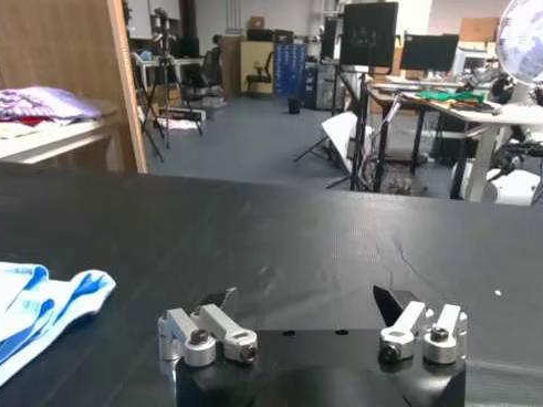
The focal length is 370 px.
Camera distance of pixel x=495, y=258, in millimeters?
408 millimeters, roughly.
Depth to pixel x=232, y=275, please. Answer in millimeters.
Looks like 379 millimeters.
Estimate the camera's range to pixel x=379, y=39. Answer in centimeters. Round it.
I'd say 189 centimeters.
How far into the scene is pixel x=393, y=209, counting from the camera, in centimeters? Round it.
Somewhere near 53 centimeters.
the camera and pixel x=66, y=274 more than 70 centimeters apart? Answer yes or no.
No.
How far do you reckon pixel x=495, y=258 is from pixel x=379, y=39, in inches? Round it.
My estimate is 70 inches.
